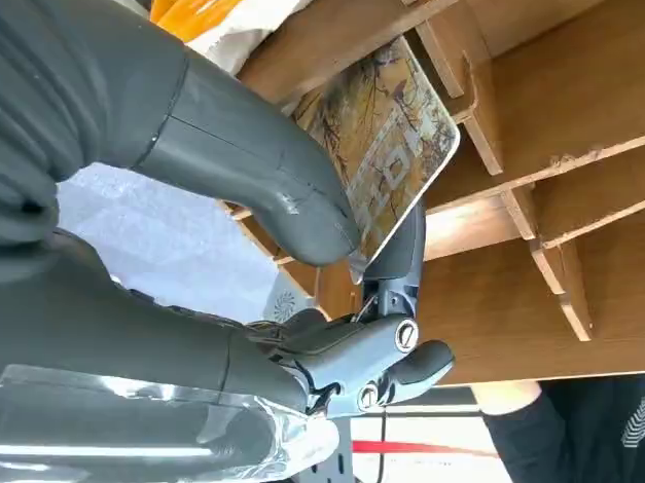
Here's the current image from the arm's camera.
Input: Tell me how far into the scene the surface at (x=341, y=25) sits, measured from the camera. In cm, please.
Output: Roughly 12.1 cm from the viewpoint.
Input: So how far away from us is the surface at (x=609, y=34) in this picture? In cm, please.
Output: 11.4 cm, roughly.
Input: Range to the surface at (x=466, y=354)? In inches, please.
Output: Approximately 7.3 in.
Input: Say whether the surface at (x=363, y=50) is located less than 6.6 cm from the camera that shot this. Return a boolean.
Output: False
